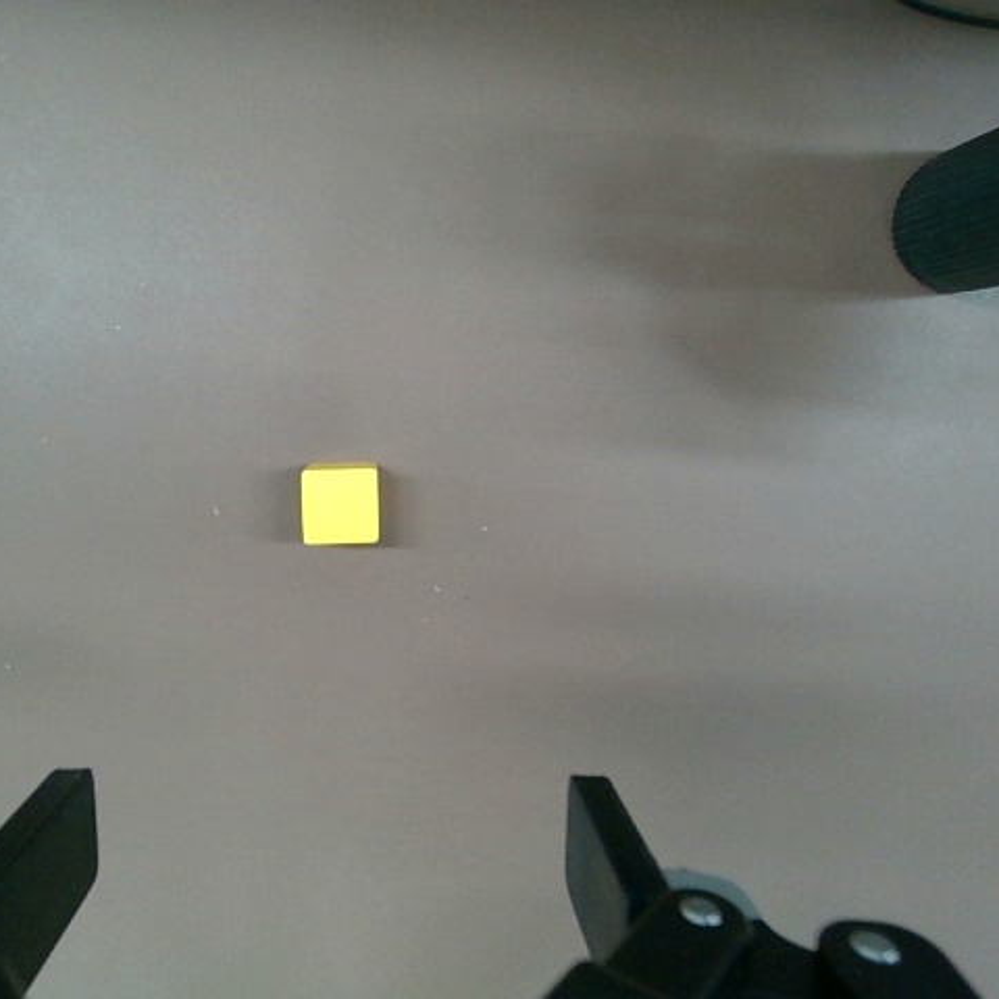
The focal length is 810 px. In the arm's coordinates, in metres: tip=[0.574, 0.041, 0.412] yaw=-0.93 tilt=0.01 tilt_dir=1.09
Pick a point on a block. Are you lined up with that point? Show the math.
Block: pixel (338, 494)
Going straight down, the gripper lands at: (373, 534)
Offset right in the picture ≈ -0.022 m
Offset up in the picture ≈ 0.027 m
Picture right, in the arm's axes = (cos(yaw), sin(yaw)) = (cos(-0.93), sin(-0.93)) = (0.598, -0.802)
Picture up, in the arm's axes = (-sin(yaw), cos(yaw)) = (0.802, 0.598)
Move = offset right × picture right + offset up × picture up = -0.022 × (0.598, -0.802) + 0.027 × (0.802, 0.598) = (0.008, 0.034) m
Target = tip + move = (0.574, 0.041) + (0.008, 0.034) = (0.582, 0.075) m
Length of the move = √(0.008² + 0.034²) = 0.035 m
Lined up (within 0.02 m)? 0.035 ≥ 0.02, so no
